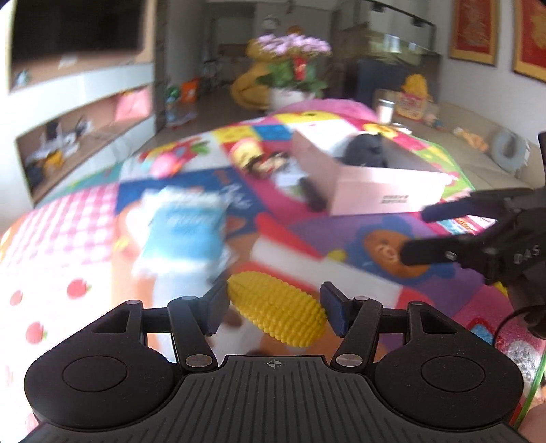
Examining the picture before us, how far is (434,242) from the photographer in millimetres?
168

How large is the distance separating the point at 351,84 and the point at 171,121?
1.97 metres

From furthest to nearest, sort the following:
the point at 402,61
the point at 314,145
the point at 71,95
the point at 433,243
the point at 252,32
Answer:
the point at 252,32 > the point at 402,61 > the point at 71,95 > the point at 314,145 > the point at 433,243

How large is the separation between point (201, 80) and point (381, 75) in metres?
3.89

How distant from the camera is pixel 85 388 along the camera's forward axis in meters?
0.04

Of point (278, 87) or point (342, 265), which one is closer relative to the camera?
point (342, 265)

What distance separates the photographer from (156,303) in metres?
0.19

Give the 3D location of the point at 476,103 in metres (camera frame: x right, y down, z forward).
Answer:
(1.795, -1.073, 1.522)

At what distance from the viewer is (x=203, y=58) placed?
4684 millimetres

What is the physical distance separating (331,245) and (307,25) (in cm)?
580.3

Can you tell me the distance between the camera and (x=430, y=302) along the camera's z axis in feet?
0.70

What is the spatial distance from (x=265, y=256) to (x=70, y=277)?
0.21 m

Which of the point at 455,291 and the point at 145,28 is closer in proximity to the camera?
the point at 455,291

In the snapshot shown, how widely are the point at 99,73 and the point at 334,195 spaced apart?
5.522 ft

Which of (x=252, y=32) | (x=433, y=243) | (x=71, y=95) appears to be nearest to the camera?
(x=433, y=243)

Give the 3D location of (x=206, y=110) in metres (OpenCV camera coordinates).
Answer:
(-0.892, -1.523, 3.090)

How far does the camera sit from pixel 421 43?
6.672 ft

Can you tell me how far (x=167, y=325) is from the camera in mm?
86

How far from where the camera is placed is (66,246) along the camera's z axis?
0.23 m

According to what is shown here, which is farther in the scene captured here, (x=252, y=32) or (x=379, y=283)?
(x=252, y=32)

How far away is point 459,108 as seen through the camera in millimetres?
1644

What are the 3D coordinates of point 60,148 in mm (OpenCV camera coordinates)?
(-1319, -473, 1117)

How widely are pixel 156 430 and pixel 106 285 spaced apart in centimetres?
21.2
